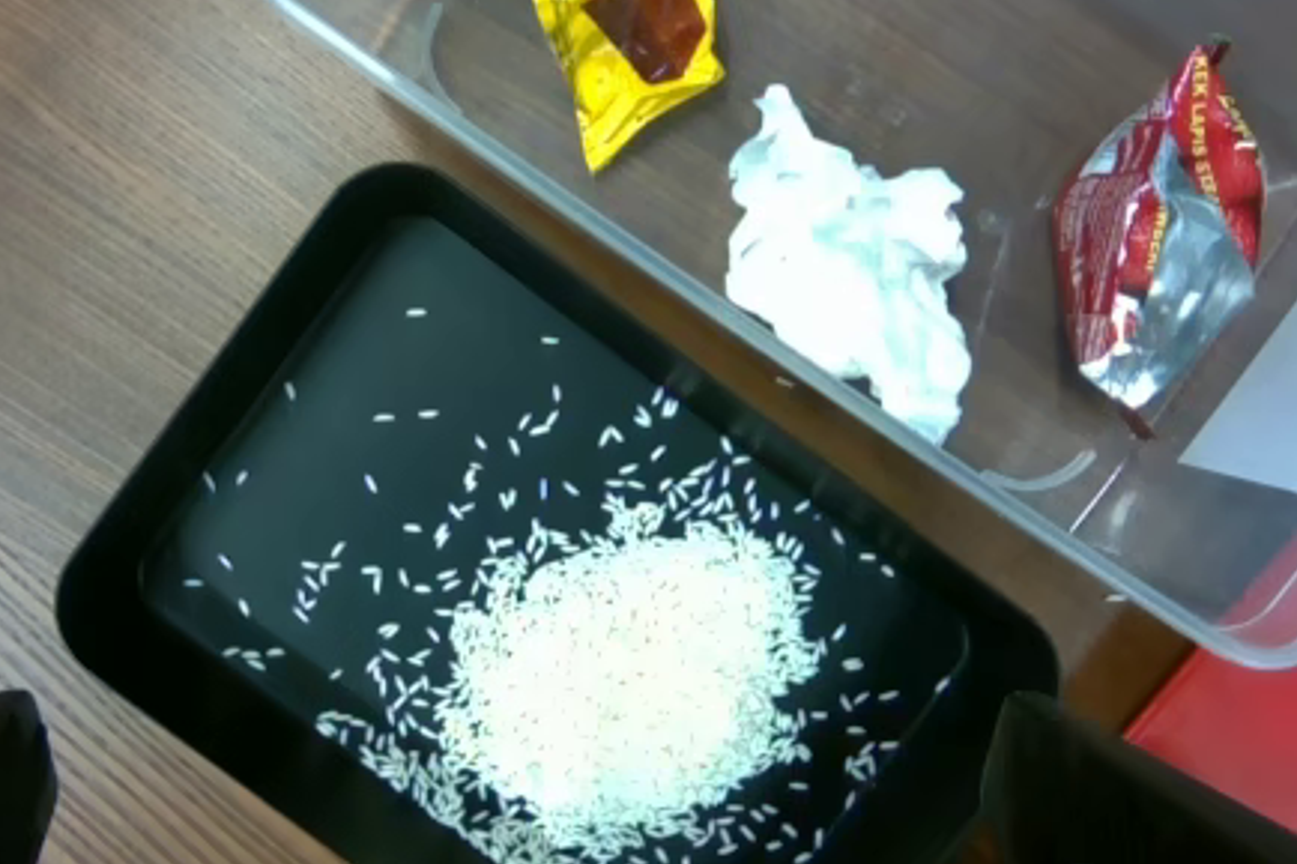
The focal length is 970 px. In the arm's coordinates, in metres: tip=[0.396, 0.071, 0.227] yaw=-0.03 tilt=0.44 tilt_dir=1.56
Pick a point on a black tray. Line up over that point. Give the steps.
Black tray: at (237, 506)
Where the gripper would land: (531, 488)
Offset right in the image: about -0.101 m
Offset up in the image: about -0.008 m
Image right, in the arm's axes = (cos(yaw), sin(yaw)) = (cos(-0.03), sin(-0.03)) = (1.000, -0.030)
Image up, in the arm's axes = (-sin(yaw), cos(yaw)) = (0.030, 1.000)
Move = offset right * image right + offset up * image up = -0.101 * (1.000, -0.030) + (-0.008) * (0.030, 1.000) = (-0.101, -0.005) m
New position = tip + move = (0.396, 0.071) + (-0.101, -0.005) = (0.295, 0.066) m
Distance to move = sqrt((-0.101)^2 + (-0.005)^2) = 0.101 m
Lined up already (within 0.02 m)? 0.101 >= 0.02, so no
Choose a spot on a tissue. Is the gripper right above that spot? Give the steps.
Tissue: at (847, 237)
Where the gripper would land: (531, 488)
Offset right in the image: about 0.096 m
Offset up in the image: about 0.082 m
Image right, in the arm's axes = (cos(yaw), sin(yaw)) = (cos(-0.03), sin(-0.03)) = (1.000, -0.030)
Image up, in the arm's axes = (-sin(yaw), cos(yaw)) = (0.030, 1.000)
Move = offset right * image right + offset up * image up = 0.096 * (1.000, -0.030) + 0.082 * (0.030, 1.000) = (0.098, 0.079) m
New position = tip + move = (0.396, 0.071) + (0.098, 0.079) = (0.494, 0.150) m
Distance to move = sqrt(0.098^2 + 0.079^2) = 0.126 m
Lined up (within 0.02 m)? 0.126 >= 0.02, so no
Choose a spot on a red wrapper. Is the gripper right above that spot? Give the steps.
Red wrapper: at (1161, 204)
Where the gripper would land: (531, 488)
Offset right in the image: about 0.180 m
Offset up in the image: about 0.090 m
Image right, in the arm's axes = (cos(yaw), sin(yaw)) = (cos(-0.03), sin(-0.03)) = (1.000, -0.030)
Image up, in the arm's axes = (-sin(yaw), cos(yaw)) = (0.030, 1.000)
Move = offset right * image right + offset up * image up = 0.180 * (1.000, -0.030) + 0.090 * (0.030, 1.000) = (0.183, 0.085) m
New position = tip + move = (0.396, 0.071) + (0.183, 0.085) = (0.579, 0.156) m
Distance to move = sqrt(0.183^2 + 0.085^2) = 0.202 m
Lined up (within 0.02 m)? 0.202 >= 0.02, so no
